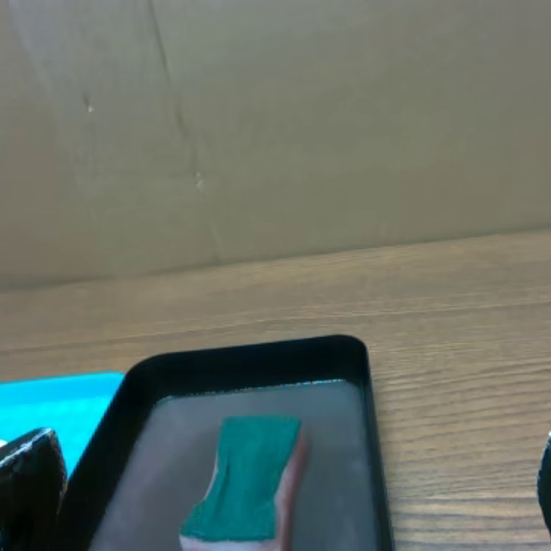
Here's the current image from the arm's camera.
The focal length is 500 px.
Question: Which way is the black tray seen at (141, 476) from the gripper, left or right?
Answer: Left.

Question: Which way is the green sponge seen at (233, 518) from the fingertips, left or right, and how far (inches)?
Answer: Left 1.4 in.

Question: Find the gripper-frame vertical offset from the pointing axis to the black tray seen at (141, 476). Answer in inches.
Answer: Down 7.8 in.

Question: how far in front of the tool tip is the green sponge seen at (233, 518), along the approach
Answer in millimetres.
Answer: Around 115 mm.

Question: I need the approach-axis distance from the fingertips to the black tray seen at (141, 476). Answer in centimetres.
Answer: Around 17.9 cm.

